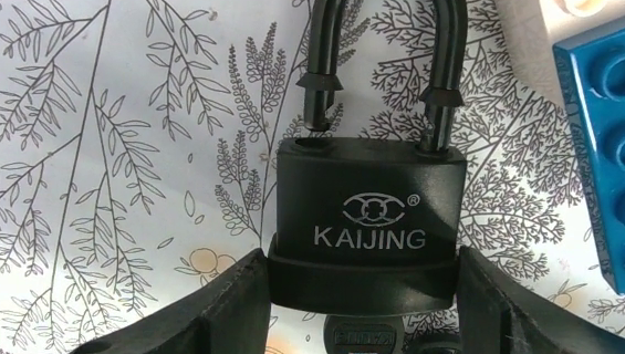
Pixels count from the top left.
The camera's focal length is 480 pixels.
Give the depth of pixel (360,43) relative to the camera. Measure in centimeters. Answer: About 13.9 centimeters
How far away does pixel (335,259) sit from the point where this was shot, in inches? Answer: About 5.3 inches
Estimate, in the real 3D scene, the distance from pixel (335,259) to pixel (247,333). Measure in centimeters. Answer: About 5.4 centimeters
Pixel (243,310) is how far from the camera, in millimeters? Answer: About 96 millimeters
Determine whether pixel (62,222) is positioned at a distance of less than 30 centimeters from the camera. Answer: Yep
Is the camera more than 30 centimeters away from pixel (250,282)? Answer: Nope
